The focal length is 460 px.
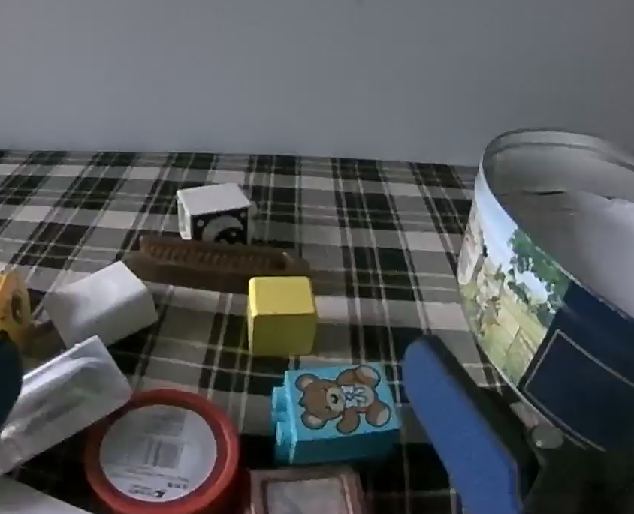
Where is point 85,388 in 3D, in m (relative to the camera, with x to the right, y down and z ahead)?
(-0.073, 0.045, 0.132)

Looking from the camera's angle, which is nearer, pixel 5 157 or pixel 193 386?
pixel 193 386

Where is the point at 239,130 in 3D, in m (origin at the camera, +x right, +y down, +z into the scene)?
(-0.064, -0.107, 0.375)

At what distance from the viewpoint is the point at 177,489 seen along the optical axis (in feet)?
0.417

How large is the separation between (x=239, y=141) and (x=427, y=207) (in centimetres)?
16.7

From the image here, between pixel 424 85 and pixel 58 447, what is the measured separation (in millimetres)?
356

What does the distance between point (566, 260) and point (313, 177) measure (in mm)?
202

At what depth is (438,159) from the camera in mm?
398

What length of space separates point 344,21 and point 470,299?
229mm

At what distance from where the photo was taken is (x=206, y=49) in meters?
0.332

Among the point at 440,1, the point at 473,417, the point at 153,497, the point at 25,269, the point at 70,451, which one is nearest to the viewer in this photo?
the point at 473,417

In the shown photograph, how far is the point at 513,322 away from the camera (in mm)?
198

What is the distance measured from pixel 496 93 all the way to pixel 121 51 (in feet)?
1.060

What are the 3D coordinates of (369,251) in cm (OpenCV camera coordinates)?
(3.3, -0.3, 28.6)

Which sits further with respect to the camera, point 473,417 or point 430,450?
point 430,450

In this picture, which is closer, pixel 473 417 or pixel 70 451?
pixel 473 417

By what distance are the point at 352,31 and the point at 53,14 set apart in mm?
251

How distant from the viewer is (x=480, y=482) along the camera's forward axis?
0.260 ft

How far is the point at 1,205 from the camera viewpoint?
286mm

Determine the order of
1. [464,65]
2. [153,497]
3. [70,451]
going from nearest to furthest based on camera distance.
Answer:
[153,497] → [70,451] → [464,65]

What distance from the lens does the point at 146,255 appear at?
241 millimetres

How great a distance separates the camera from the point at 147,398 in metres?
0.154

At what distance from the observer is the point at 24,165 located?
1.120 ft
